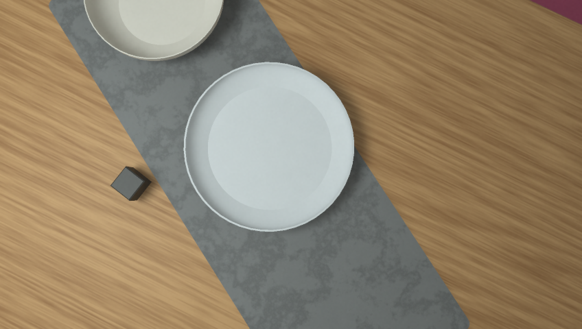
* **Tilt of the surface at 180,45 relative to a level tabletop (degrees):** 30
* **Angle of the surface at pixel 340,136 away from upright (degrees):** 56
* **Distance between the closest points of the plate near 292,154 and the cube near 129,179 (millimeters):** 49
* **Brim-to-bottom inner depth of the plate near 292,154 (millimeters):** 21
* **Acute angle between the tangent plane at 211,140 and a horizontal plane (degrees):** 1
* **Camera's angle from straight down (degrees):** 4
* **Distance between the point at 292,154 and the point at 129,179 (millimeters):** 189
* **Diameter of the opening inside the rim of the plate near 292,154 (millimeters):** 192
